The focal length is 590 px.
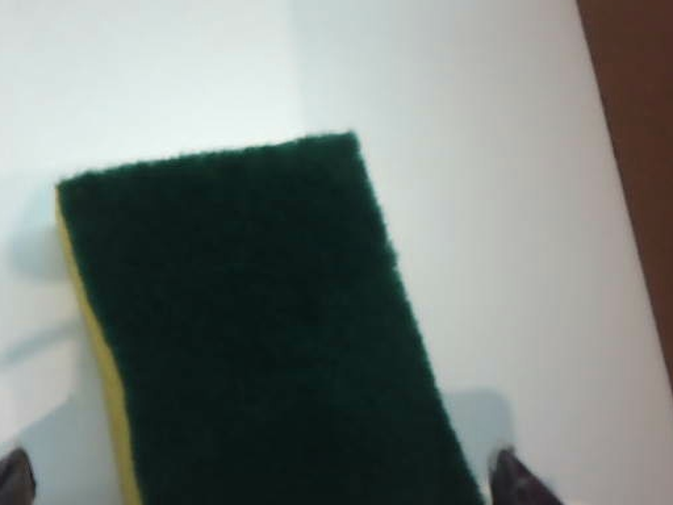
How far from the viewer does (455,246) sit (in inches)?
7.34

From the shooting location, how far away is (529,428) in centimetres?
18.1

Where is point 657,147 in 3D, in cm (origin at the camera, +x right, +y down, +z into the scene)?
(11.0, -3.6, 20.7)

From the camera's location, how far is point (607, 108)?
22.5 cm

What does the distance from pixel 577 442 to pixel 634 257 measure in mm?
72

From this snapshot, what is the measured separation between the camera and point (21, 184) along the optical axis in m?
0.138

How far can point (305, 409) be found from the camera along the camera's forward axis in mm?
124

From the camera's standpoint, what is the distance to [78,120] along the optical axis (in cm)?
14.7

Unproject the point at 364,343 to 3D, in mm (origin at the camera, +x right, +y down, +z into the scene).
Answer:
(6, 20, 134)

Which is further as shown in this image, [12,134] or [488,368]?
[488,368]

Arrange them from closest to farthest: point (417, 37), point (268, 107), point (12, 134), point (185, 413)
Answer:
point (185, 413)
point (12, 134)
point (268, 107)
point (417, 37)

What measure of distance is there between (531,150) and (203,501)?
159mm

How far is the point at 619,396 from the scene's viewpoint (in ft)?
0.651

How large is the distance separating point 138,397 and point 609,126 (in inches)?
7.65

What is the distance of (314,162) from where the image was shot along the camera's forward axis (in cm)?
14.0

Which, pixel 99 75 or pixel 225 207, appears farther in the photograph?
pixel 99 75

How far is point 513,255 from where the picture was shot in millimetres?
195

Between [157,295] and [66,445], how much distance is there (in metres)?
0.043

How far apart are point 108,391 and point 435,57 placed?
0.483 ft

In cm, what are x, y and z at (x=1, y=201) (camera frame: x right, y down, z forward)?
(-7.7, -1.2, 13.6)

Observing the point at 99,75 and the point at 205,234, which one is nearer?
the point at 205,234

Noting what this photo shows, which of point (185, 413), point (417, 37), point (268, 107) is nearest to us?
point (185, 413)

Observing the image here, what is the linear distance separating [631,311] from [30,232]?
189mm
